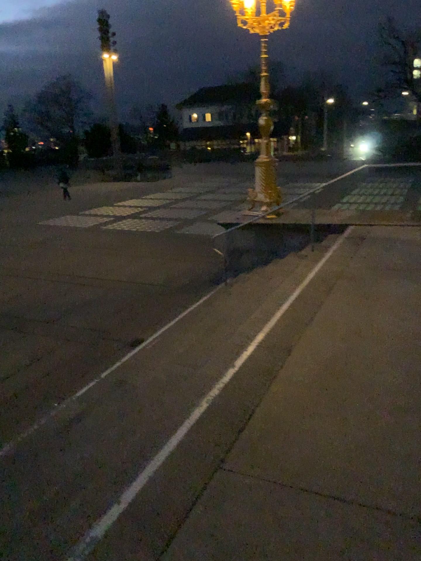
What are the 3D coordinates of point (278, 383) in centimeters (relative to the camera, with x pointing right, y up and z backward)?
(43, -69, -293)

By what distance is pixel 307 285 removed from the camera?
4758 mm

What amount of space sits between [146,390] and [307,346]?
1.26 m

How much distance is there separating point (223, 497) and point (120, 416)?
141 cm

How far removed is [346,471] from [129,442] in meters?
1.25

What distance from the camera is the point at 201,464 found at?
7.39ft

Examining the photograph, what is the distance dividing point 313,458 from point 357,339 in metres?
1.39

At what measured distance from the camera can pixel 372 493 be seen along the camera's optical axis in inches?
79.0

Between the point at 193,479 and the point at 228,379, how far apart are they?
92cm

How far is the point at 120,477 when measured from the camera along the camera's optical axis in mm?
2312

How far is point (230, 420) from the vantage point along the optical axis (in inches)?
102

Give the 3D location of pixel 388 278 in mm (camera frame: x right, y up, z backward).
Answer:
(1779, -40, -4656)

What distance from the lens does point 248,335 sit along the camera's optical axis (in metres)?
3.84

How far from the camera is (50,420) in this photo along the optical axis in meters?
4.06

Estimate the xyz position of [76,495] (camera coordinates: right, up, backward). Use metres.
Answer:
(-0.66, -1.09, -2.31)

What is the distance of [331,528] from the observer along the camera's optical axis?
72.7 inches

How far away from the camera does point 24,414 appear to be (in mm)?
4695
